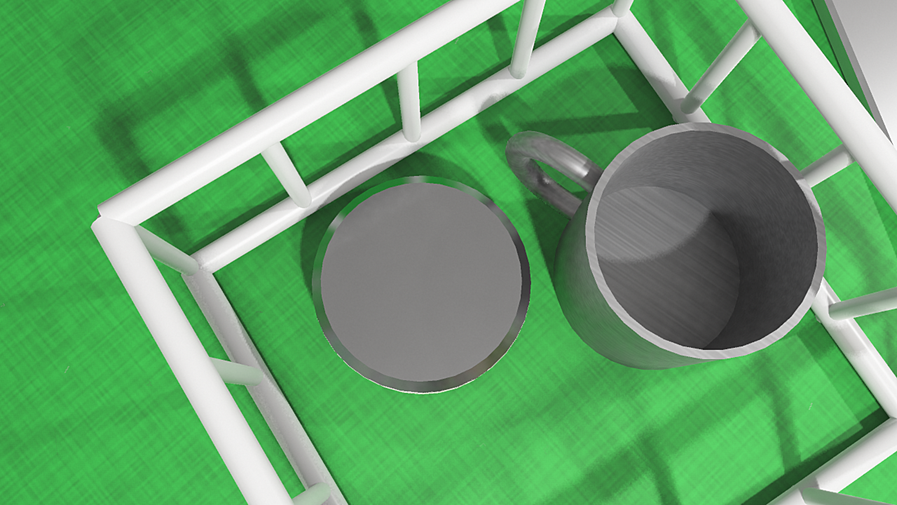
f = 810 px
What distance separates the mug at pixel (680, 243) from the camera?
34.7 centimeters.
how far away is the can at pixel (421, 284) from the camera in this shot
31.1 centimeters.
Along the viewing direction, how far away is the spot at pixel (887, 405)?
33.0 centimeters.
Report the point-to-point distance between the mug at pixel (680, 243) and the can at pixel (421, 284).
11.6 centimeters.
